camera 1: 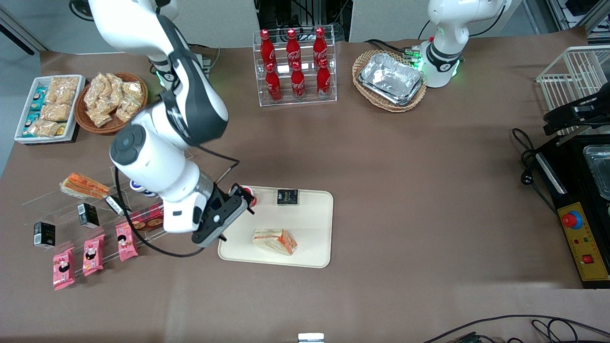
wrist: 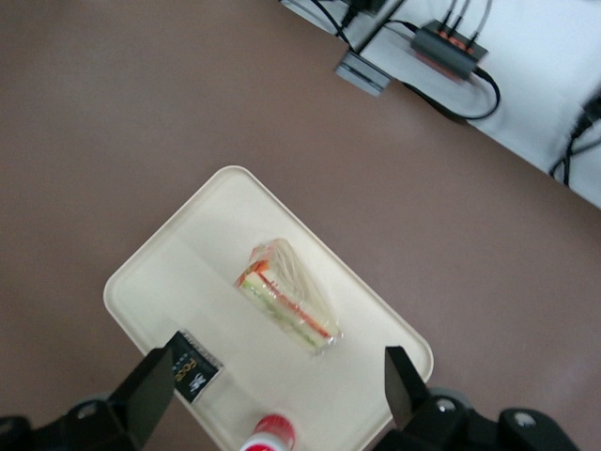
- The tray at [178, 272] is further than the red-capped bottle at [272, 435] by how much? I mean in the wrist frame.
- 10.8 cm
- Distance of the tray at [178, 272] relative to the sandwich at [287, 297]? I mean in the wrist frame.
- 18.2 cm
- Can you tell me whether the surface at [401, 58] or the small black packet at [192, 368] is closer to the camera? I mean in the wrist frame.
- the small black packet at [192, 368]
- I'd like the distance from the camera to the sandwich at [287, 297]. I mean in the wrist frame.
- 38.8 cm
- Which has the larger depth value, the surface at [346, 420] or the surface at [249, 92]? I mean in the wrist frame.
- the surface at [249, 92]
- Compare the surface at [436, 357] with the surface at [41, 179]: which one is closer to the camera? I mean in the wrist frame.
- the surface at [436, 357]
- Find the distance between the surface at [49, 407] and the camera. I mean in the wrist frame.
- 47.2 cm
